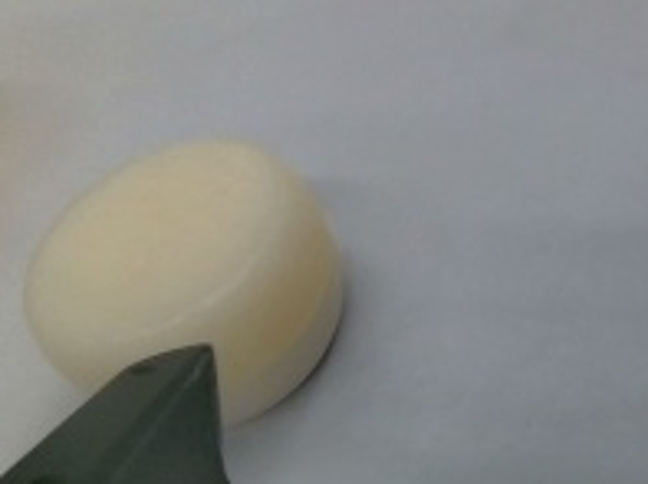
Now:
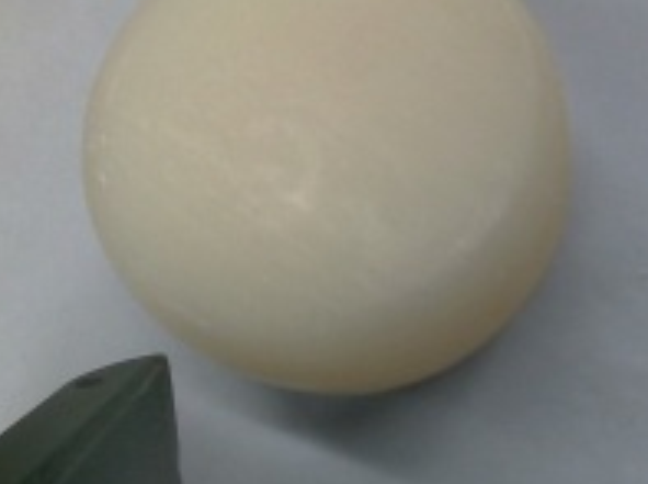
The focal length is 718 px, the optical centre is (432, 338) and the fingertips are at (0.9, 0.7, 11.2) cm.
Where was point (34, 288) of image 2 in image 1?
[1, 431]
